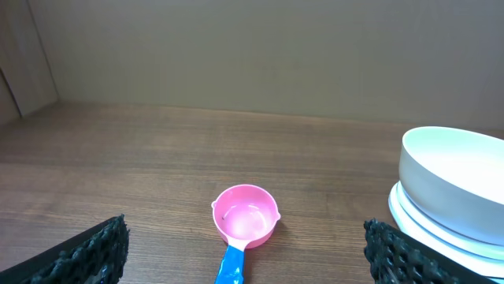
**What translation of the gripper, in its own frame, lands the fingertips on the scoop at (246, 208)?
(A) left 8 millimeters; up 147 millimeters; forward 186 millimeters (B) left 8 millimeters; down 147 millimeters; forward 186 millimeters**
B

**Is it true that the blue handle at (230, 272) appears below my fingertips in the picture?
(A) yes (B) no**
A

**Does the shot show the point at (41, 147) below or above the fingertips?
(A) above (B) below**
A

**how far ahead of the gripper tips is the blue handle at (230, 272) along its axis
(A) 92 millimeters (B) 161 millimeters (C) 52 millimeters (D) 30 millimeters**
A

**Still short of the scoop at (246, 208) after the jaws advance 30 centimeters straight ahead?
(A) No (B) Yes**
A

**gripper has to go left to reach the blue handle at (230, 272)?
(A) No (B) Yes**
B

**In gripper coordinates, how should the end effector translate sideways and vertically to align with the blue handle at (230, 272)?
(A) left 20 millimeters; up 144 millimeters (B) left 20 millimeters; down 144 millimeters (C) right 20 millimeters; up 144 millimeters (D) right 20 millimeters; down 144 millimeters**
B

